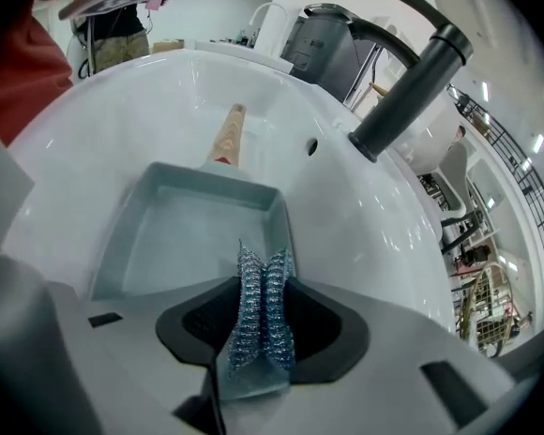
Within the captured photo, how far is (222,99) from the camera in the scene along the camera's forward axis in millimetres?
241

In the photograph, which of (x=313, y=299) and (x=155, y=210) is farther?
(x=155, y=210)

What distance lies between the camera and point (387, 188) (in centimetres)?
12.1

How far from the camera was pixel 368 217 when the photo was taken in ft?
0.326

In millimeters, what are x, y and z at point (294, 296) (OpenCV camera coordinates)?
(14, 49, 81)

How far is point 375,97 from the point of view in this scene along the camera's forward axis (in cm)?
63.6

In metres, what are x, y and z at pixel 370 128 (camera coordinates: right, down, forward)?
(0.103, -0.091, 0.115)

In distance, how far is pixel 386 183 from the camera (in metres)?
0.126

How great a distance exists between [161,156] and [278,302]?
0.223 meters

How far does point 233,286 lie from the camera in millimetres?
83

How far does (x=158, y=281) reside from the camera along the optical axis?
107 millimetres

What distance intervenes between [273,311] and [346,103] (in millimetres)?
1295

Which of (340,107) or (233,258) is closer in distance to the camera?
(233,258)

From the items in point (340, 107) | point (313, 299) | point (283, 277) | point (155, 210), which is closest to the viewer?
point (313, 299)

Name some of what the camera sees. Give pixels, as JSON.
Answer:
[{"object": "sink", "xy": [107, 130]}]

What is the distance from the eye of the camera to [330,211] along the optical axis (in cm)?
12.3

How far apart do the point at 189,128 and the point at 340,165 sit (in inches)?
9.60

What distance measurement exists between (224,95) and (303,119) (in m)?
0.205
